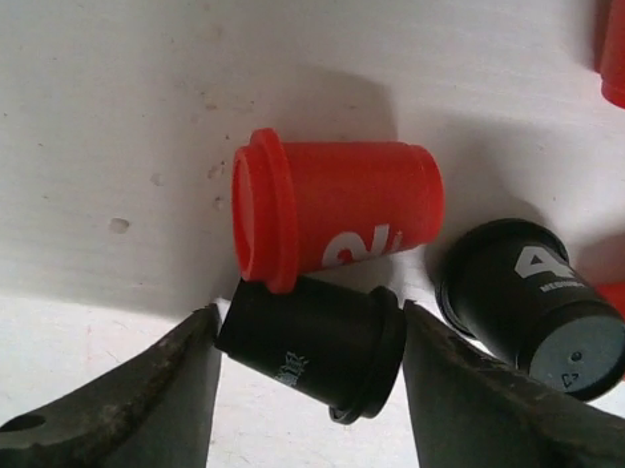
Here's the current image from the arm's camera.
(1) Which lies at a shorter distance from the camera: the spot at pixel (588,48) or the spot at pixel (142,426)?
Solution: the spot at pixel (142,426)
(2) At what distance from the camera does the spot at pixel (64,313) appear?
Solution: ~14.4 cm
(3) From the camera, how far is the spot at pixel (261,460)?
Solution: ~17.9 cm
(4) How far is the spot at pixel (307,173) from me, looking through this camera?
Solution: ~10.7 cm
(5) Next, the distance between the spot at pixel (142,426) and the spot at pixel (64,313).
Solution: ~8.4 cm
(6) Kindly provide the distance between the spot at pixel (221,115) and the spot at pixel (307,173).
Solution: ~3.2 cm
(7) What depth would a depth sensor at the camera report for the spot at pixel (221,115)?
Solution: ~12.4 cm
